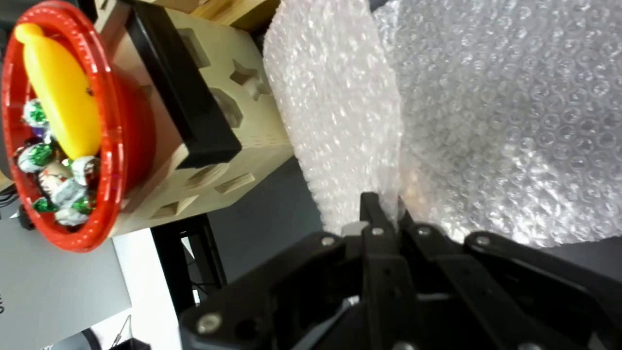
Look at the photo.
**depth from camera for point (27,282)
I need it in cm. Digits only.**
63.5

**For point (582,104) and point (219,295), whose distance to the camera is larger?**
point (582,104)

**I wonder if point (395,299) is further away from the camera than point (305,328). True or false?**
False

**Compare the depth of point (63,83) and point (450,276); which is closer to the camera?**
point (450,276)

